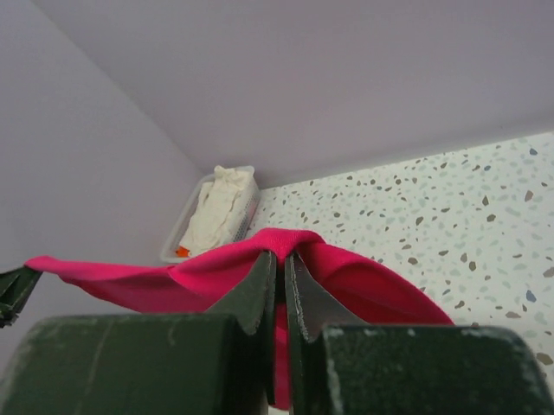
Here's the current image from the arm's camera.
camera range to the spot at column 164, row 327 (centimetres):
3
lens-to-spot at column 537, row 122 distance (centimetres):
73
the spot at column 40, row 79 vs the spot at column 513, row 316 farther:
spot at column 40, row 79
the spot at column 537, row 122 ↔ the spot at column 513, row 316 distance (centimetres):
44
